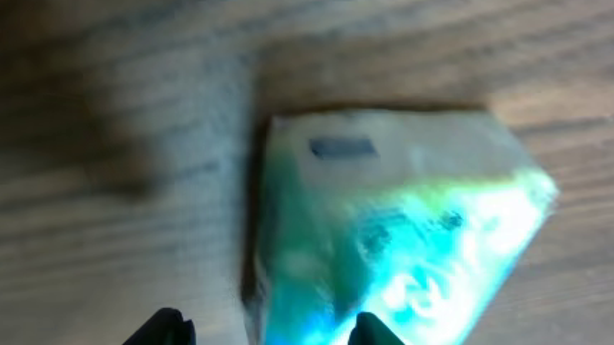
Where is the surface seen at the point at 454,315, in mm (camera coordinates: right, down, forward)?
(32, 31, 105)

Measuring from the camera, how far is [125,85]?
81mm

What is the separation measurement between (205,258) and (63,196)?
0.126 ft

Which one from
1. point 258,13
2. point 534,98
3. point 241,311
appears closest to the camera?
point 258,13

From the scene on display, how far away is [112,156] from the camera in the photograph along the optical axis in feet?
0.30

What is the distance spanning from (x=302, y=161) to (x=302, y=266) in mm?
21

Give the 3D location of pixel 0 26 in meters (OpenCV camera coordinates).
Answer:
(-0.049, -0.023, 0.069)

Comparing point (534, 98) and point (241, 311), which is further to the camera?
point (241, 311)

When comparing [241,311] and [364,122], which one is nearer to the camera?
[364,122]

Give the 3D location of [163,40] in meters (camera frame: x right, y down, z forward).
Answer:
(-0.025, -0.023, 0.078)

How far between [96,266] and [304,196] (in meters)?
0.06

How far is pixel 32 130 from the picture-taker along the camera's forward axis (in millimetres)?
82

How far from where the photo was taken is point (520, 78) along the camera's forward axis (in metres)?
0.10

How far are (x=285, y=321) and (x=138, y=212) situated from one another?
4.0cm

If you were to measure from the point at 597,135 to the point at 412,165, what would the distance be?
0.202 ft

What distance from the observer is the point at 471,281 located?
10.0 cm

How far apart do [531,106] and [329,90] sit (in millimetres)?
49

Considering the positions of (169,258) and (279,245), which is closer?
(279,245)

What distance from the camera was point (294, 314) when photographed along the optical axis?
97 mm

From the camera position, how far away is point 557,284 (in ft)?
0.56

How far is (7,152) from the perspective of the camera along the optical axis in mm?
84

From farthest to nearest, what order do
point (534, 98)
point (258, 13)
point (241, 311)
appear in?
point (241, 311)
point (534, 98)
point (258, 13)

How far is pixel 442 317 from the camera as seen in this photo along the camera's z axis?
104 millimetres
